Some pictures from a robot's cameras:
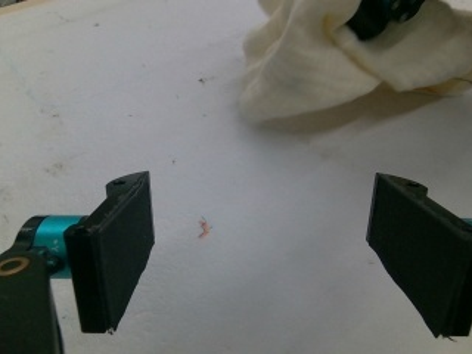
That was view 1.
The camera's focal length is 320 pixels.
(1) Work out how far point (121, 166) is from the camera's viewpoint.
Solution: 20.5cm
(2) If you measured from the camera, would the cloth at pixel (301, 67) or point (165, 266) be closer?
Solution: point (165, 266)
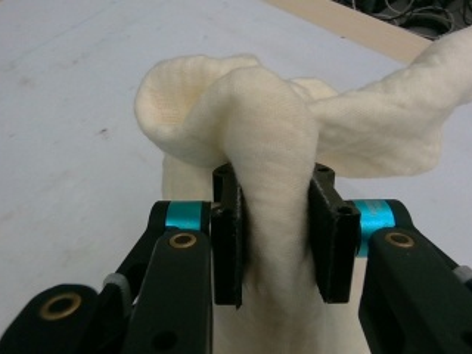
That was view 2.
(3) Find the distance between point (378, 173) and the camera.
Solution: 16.1cm
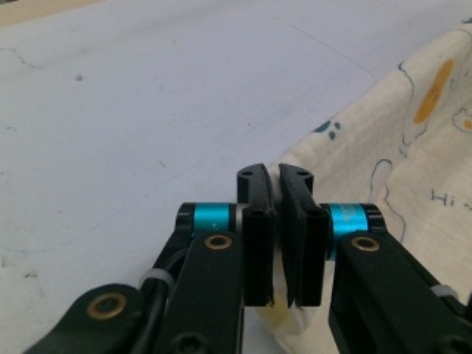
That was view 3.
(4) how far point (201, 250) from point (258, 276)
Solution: 2.1cm
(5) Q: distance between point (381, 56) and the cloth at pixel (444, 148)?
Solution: 11.3cm
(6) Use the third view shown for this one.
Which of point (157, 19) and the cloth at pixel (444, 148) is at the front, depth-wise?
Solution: the cloth at pixel (444, 148)
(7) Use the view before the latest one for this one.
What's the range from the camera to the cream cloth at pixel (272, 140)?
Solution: 8.9cm
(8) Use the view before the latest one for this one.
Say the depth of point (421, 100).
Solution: 11.3cm
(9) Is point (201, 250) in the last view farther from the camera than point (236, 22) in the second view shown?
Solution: no
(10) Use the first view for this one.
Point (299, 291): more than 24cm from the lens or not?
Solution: no
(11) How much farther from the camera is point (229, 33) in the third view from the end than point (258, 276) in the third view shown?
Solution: 22.8cm
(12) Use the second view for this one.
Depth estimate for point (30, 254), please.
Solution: 23.2cm
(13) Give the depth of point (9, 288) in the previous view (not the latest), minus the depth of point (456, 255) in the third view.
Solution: 4.7cm
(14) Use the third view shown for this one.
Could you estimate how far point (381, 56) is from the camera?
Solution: 28.7cm
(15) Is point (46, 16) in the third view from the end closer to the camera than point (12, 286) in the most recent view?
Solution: no
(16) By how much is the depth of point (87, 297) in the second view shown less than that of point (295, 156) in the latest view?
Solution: 8.7cm
